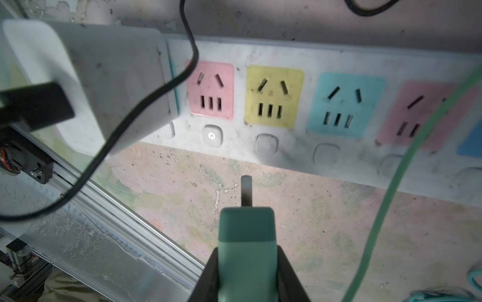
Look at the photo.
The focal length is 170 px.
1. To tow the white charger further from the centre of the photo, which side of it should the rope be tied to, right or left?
left
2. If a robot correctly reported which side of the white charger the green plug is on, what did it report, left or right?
right
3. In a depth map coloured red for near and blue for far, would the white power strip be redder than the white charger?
no
